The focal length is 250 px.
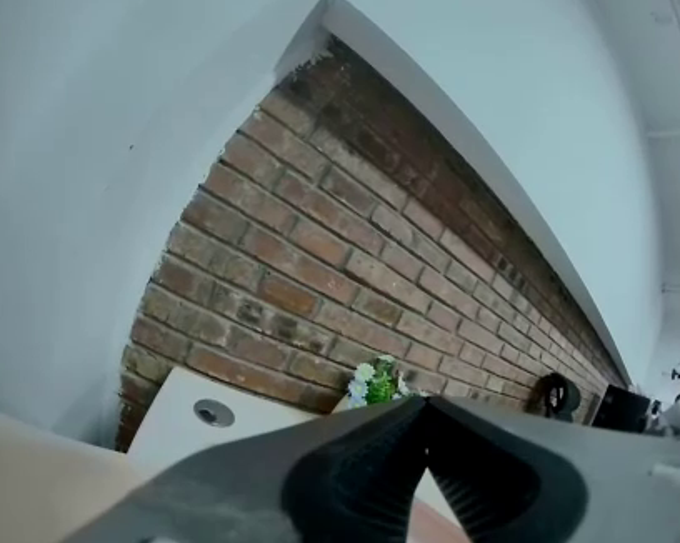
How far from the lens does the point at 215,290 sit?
0.444 metres

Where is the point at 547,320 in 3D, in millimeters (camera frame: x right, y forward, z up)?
(791, 750, -203)

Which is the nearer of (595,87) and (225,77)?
(225,77)

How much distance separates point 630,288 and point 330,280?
1.554m

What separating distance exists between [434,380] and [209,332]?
1.752ft

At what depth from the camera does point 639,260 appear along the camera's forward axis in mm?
759

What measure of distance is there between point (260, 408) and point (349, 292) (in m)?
0.278

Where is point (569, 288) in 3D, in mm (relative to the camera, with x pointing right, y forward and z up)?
(865, 703, -74)

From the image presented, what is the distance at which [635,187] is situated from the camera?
631 mm

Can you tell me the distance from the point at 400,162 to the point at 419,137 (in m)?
0.082

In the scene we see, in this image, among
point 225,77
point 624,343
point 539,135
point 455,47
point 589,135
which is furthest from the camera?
point 624,343

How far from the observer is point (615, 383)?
4.440 ft

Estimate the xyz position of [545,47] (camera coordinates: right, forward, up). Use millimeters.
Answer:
(497, 382, 623)

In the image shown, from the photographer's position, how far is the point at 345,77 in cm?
45.1

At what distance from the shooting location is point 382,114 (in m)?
0.482

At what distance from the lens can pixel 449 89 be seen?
354 mm

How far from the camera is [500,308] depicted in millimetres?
655

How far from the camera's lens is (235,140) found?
0.422 metres

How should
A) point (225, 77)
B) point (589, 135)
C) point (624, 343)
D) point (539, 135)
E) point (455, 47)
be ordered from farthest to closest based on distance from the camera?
point (624, 343) > point (589, 135) > point (539, 135) > point (455, 47) > point (225, 77)

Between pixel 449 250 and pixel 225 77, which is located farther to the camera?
pixel 449 250

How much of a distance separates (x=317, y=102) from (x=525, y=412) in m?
1.280

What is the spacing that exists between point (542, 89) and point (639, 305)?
1.614 m

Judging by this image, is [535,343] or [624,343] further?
[624,343]
